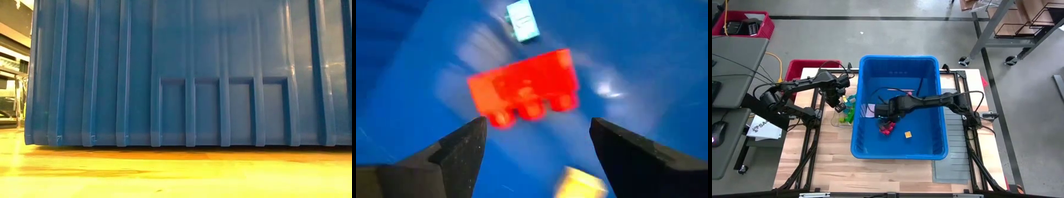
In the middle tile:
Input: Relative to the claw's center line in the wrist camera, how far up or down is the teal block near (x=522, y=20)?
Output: 0.055 m up
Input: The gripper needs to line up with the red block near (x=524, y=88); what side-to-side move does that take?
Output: 0.008 m to the left
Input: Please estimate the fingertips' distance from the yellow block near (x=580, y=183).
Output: about 0.140 m
